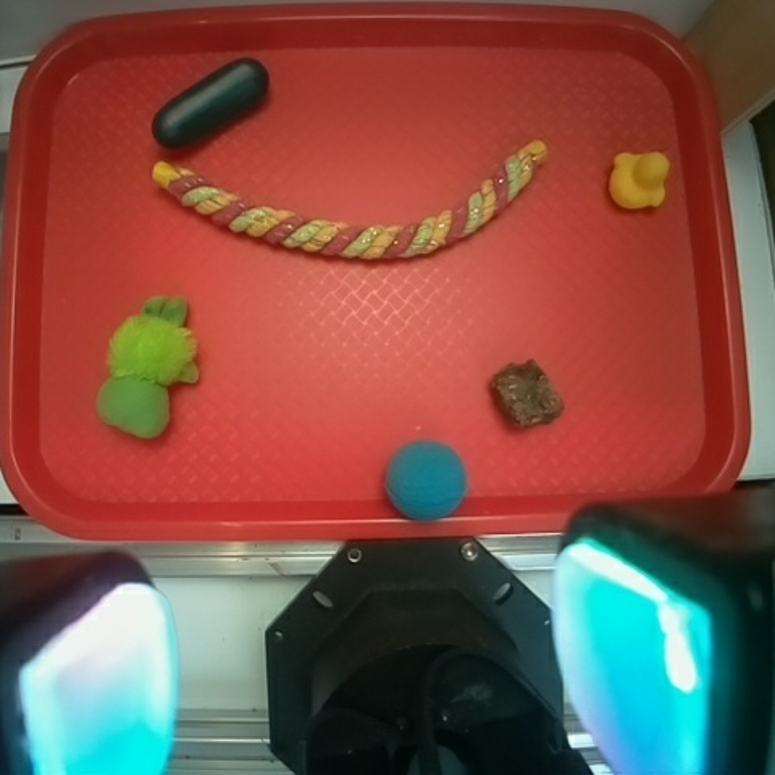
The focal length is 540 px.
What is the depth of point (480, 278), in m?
0.30
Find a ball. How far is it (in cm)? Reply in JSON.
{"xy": [425, 481], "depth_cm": 26.9}
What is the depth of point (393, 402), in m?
0.29
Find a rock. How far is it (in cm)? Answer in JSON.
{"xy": [528, 396], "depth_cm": 28.5}
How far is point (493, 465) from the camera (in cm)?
29.1
